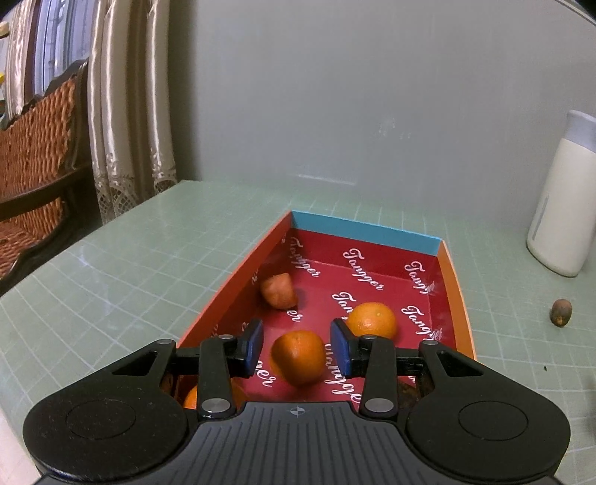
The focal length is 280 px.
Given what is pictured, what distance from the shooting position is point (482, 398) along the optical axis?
0.053m

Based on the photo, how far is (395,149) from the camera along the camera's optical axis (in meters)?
0.439

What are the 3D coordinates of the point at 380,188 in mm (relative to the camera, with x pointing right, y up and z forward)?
(151, 125, 484)

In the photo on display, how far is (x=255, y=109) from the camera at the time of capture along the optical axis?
0.490 m

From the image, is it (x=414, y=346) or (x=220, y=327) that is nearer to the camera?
(x=220, y=327)

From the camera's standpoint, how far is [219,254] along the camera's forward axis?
314 millimetres

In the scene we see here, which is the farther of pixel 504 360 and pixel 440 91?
pixel 440 91

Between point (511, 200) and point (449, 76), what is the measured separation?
246mm

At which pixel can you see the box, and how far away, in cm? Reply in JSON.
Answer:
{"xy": [453, 284], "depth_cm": 19.9}

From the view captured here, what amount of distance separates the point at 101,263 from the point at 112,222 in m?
0.130

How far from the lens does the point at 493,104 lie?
328mm

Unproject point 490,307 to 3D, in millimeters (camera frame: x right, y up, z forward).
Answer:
(209, -55, 246)

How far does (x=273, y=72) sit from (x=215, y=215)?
0.979ft

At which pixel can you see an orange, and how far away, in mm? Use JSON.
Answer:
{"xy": [298, 356], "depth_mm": 164}

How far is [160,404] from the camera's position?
0.055 metres

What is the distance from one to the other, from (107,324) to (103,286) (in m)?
0.063

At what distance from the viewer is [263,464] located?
41 millimetres

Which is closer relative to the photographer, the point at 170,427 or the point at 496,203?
the point at 170,427

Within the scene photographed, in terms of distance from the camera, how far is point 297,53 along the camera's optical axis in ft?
1.340
